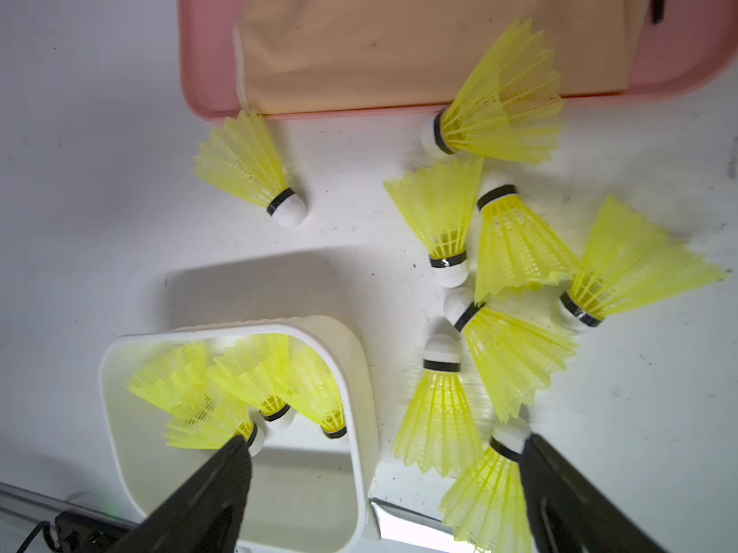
further back: the spot at (19, 502) or the spot at (155, 499): spot at (19, 502)
further back: the spot at (185, 106) or the spot at (449, 315): spot at (185, 106)
further back: the spot at (272, 257) or the spot at (24, 339): spot at (24, 339)
